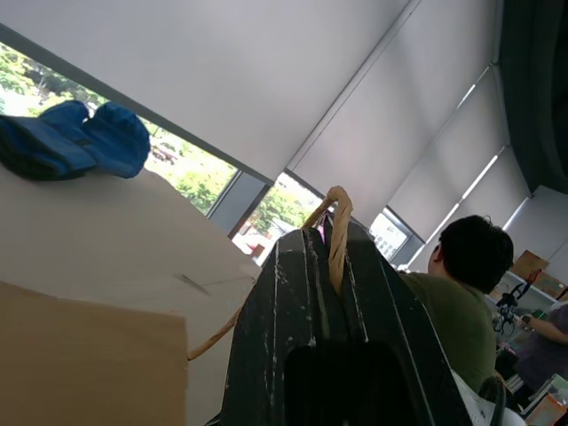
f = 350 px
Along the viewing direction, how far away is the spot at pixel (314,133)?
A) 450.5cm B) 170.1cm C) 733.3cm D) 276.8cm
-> B
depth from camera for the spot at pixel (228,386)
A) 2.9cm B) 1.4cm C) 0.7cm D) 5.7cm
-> D
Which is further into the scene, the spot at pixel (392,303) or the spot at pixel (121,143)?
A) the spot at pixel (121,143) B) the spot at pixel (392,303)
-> A
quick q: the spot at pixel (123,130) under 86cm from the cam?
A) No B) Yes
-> B
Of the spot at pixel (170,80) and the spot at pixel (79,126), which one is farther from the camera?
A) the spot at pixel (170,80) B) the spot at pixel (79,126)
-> A
